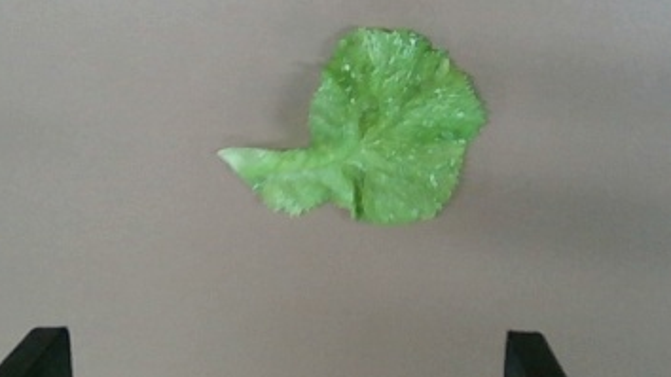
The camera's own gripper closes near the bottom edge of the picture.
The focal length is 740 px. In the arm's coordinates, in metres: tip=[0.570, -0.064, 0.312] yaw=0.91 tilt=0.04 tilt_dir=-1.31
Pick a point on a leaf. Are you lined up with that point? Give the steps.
Leaf: at (376, 129)
Going straight down, the gripper lands at: (331, 131)
Error right in the image ≈ 0.029 m
Error up in the image ≈ 0.001 m
Image right, in the arm's axes = (cos(yaw), sin(yaw)) = (cos(0.91), sin(0.91)) = (0.614, 0.790)
Image up, in the arm's axes = (-sin(yaw), cos(yaw)) = (-0.790, 0.614)
Move = error right · image right + error up · image up = 0.029 · (0.614, 0.790) + 0.001 · (-0.790, 0.614) = (0.017, 0.024) m
Goal = tip + move = (0.570, -0.064) + (0.017, 0.024) = (0.587, -0.040) m
Length of the move = √(0.017² + 0.024²) = 0.029 m
Lined up (within 0.02 m)? 0.029 ≥ 0.02, so no
